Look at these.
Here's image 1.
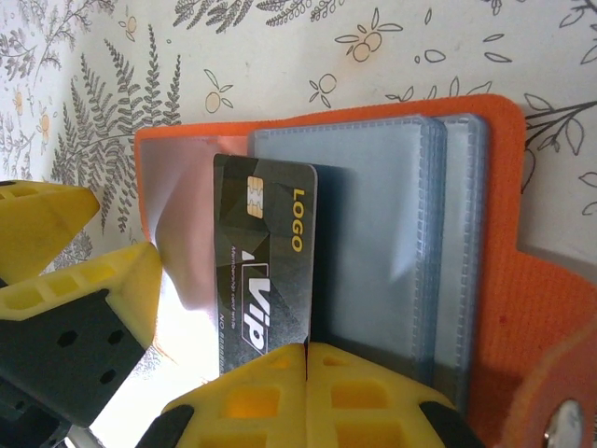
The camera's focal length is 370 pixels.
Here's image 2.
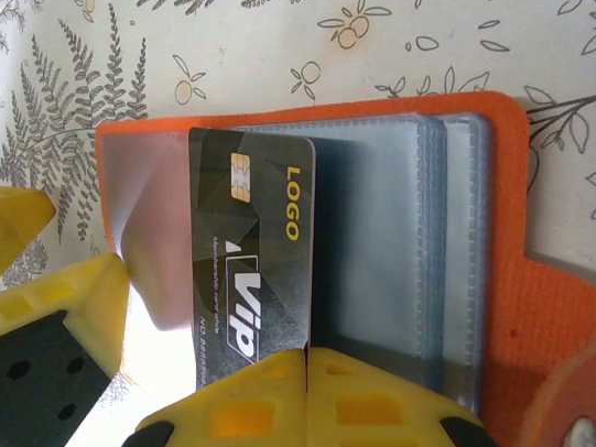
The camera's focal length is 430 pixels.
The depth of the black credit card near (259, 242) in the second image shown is 9.6 centimetres.
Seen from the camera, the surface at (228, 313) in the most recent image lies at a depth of 10.7 centimetres.
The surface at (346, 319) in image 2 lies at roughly 9.0 centimetres from the camera.
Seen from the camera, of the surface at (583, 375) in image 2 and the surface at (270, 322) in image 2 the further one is the surface at (270, 322) in image 2.
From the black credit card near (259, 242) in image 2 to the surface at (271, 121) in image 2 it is 3.8 centimetres.
